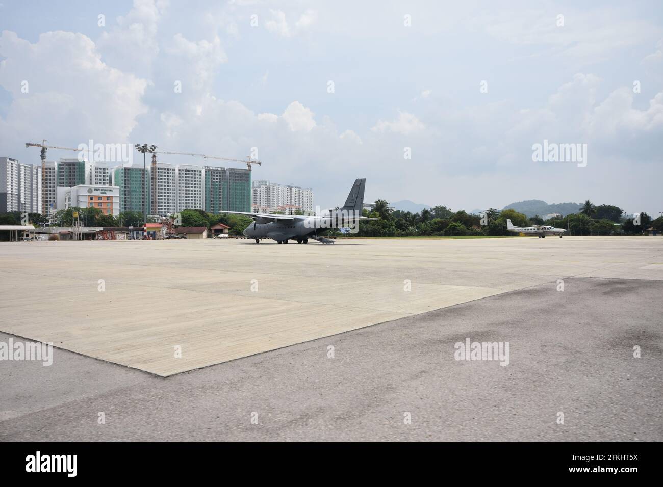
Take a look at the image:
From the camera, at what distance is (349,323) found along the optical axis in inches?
321

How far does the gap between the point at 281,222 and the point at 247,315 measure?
4060 centimetres

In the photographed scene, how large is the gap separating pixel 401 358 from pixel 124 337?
4380mm

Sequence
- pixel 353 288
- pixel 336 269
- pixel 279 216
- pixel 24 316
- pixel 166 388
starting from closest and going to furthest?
pixel 166 388
pixel 24 316
pixel 353 288
pixel 336 269
pixel 279 216

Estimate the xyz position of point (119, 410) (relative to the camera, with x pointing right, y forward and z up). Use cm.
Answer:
(-195, 418, -153)

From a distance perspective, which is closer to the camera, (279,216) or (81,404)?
(81,404)

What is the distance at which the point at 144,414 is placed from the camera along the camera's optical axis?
4051mm

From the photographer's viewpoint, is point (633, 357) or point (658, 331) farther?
point (658, 331)

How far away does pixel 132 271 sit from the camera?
735 inches

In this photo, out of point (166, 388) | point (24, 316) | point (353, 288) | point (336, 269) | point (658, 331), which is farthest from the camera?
point (336, 269)

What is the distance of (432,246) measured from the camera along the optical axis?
4328 centimetres

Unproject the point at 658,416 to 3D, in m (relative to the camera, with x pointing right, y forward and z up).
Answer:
(2.88, 4.00, -1.52)

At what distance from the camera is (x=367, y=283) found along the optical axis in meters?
14.2

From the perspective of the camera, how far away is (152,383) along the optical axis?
4.95 meters

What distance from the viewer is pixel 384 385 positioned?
4809 mm

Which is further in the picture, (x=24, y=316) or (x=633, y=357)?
(x=24, y=316)

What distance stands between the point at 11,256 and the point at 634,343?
3395cm

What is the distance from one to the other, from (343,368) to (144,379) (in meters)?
2.29

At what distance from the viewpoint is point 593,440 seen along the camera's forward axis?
11.7 feet

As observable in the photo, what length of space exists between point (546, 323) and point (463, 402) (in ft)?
15.1

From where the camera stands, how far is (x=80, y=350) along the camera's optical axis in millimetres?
6457

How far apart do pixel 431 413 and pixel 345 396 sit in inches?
34.5

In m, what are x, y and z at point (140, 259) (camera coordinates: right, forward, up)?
(-10.88, 25.91, -0.91)
